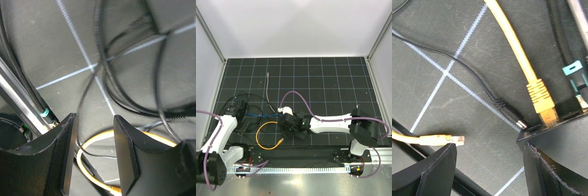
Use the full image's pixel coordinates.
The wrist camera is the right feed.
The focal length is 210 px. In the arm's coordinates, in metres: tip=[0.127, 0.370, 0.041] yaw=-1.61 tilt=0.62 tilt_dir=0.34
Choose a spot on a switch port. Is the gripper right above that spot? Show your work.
Switch port: pixel (566, 117)
Spot straight below the gripper: (499, 133)
Gap right in the image ≈ 0.052 m
Gap up in the image ≈ 0.021 m
Image right, in the arm's axes = (cos(yaw), sin(yaw)) = (cos(-1.61), sin(-1.61)) = (-0.039, -0.999)
Image up, in the arm's axes = (-sin(yaw), cos(yaw)) = (0.999, -0.039)
Move = gap right × image right + gap up × image up = 0.052 × (-0.039, -0.999) + 0.021 × (0.999, -0.039) = (0.019, -0.053) m
Target = tip + move = (0.127, 0.370) + (0.019, -0.053) = (0.146, 0.317) m
Length of the move = √(0.019² + (-0.053)²) = 0.056 m
Lined up (within 0.02 m)? 0.056 ≥ 0.02, so no
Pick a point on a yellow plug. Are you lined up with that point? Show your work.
Yellow plug: pixel (541, 98)
Spot straight below the gripper: (499, 133)
Gap right in the image ≈ 0.034 m
Gap up in the image ≈ 0.035 m
Image right, in the arm's axes = (cos(yaw), sin(yaw)) = (cos(-1.61), sin(-1.61)) = (-0.039, -0.999)
Image up, in the arm's axes = (-sin(yaw), cos(yaw)) = (0.999, -0.039)
Move = gap right × image right + gap up × image up = 0.034 × (-0.039, -0.999) + 0.035 × (0.999, -0.039) = (0.034, -0.035) m
Target = tip + move = (0.127, 0.370) + (0.034, -0.035) = (0.161, 0.335) m
Length of the move = √(0.034² + (-0.035)²) = 0.049 m
Lined up (within 0.02 m)? 0.049 ≥ 0.02, so no
